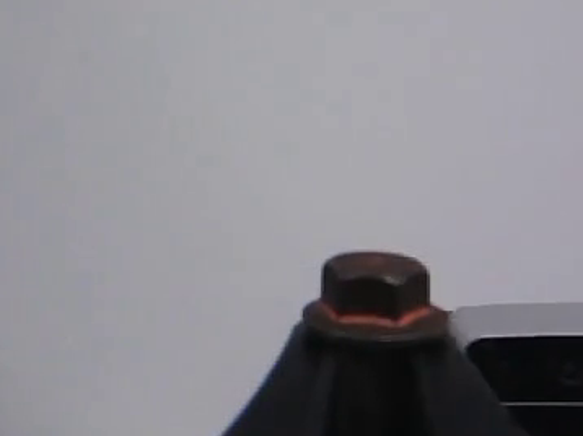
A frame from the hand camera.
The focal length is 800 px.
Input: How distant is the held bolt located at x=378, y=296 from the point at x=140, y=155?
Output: 0.660 m
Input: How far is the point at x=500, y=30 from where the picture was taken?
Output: 0.629 m
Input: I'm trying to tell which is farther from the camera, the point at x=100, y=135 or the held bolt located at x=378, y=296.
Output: the point at x=100, y=135
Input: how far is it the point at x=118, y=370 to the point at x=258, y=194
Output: 0.230 m
